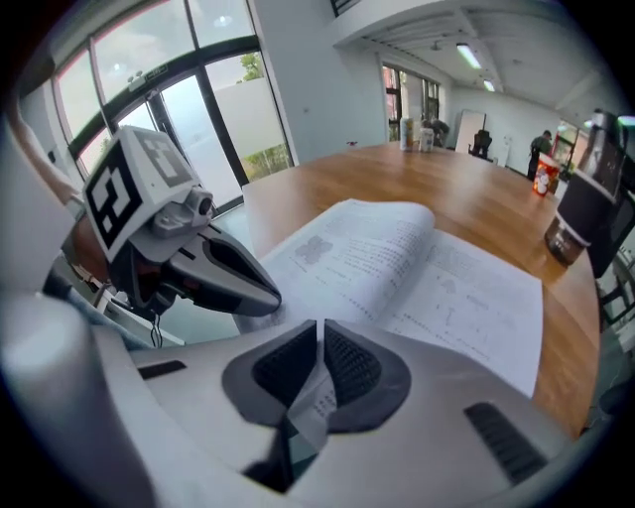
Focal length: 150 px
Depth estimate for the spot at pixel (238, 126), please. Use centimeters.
The camera is 187cm from the spot at pixel (238, 126).

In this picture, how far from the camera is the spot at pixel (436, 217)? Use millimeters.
The spot at pixel (436, 217) sits about 211mm away.

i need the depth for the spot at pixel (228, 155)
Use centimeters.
Roughly 204cm.

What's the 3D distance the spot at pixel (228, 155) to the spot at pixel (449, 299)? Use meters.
Estimated: 3.00m.

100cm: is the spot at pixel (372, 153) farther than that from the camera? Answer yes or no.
No.

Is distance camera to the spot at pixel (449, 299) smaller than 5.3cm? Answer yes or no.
No.

